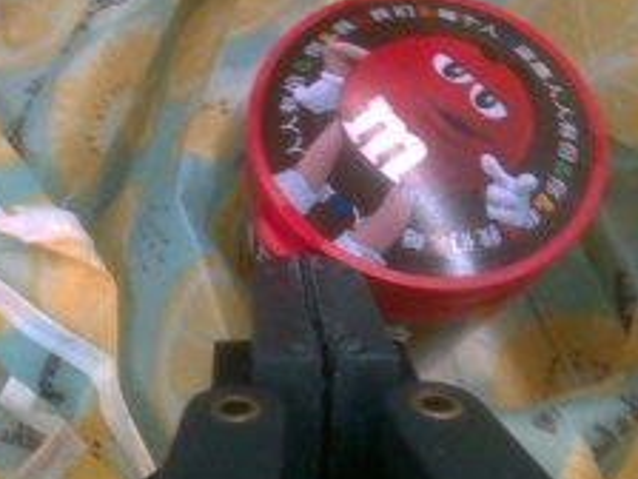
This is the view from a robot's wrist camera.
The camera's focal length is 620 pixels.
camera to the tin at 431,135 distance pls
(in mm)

111

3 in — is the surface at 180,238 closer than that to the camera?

No.

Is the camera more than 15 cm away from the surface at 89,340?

No.

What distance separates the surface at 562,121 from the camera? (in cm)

11.6

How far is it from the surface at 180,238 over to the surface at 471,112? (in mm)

59

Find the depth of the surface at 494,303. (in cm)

11.4

